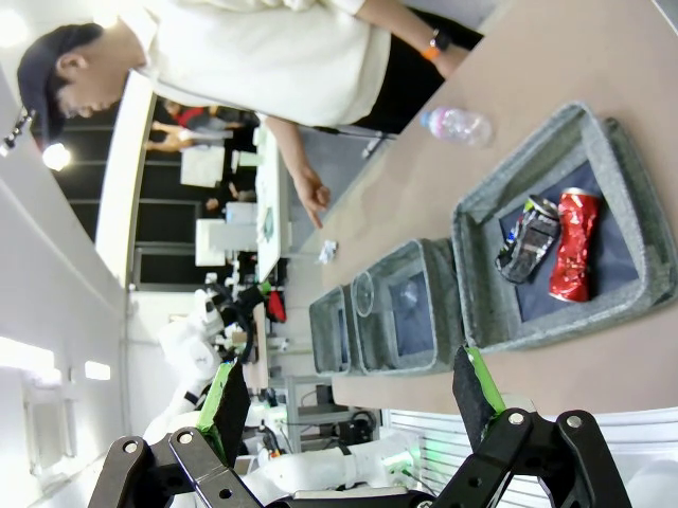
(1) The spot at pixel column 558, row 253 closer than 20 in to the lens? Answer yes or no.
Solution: yes
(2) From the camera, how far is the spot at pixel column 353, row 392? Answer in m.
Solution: 1.062 m
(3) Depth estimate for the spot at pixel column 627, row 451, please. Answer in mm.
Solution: 415 mm
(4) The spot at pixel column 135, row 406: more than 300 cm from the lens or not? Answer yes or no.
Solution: yes
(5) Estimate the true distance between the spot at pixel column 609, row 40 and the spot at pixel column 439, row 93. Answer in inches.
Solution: 15.2 in
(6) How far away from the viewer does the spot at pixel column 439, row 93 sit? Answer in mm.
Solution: 690 mm
